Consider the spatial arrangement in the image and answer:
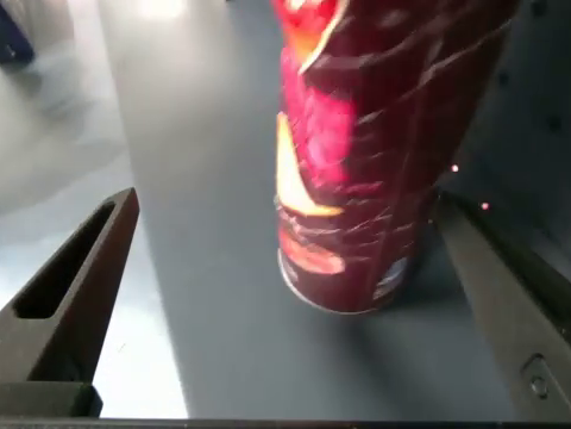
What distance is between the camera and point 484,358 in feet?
0.651

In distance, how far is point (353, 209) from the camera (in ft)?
0.404

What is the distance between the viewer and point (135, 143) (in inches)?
11.43

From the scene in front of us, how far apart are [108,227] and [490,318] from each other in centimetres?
9.8

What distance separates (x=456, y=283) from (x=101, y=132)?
10.79 inches

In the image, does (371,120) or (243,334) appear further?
(243,334)

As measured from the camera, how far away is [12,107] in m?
0.319

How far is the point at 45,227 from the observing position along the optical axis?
9.89 inches

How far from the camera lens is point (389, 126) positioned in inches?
3.73

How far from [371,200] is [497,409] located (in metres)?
0.138

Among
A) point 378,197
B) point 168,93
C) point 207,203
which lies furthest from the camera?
point 168,93

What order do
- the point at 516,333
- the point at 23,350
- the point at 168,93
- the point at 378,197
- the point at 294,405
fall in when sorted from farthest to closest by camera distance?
1. the point at 168,93
2. the point at 294,405
3. the point at 378,197
4. the point at 516,333
5. the point at 23,350

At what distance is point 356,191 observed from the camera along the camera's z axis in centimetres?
11.6

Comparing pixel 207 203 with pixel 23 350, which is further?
pixel 207 203

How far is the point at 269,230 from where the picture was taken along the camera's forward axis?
0.799 ft

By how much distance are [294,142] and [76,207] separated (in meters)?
0.209

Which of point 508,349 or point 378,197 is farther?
point 378,197

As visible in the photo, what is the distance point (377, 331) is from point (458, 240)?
4.36 inches

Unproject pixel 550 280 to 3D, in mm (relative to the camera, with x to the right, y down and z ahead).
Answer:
(57, 14, 86)

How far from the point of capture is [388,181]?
110 millimetres

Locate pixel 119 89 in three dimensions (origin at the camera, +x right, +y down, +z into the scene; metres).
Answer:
(-0.145, -0.109, 0.328)

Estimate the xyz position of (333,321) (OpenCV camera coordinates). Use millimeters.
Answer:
(26, 57, 212)

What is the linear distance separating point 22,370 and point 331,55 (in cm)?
8.3
